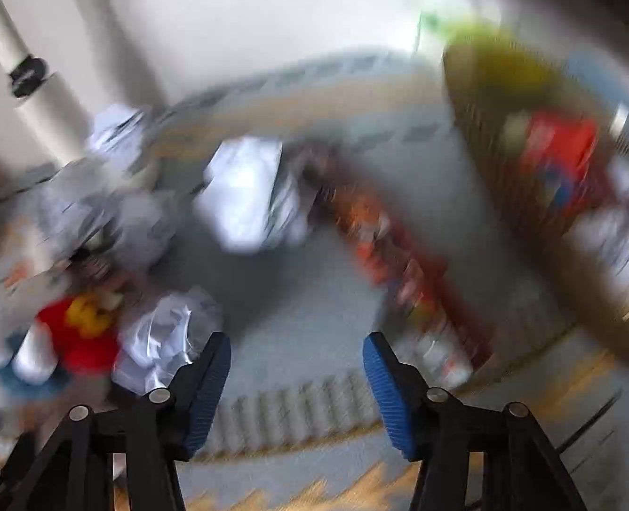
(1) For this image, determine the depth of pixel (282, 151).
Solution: 131 millimetres.
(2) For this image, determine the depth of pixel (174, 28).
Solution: 182 millimetres.
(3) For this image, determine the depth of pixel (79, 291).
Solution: 95 millimetres.
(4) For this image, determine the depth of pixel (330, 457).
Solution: 103 millimetres.
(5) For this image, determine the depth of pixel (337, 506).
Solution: 91 millimetres.
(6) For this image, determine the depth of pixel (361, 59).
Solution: 249 millimetres.
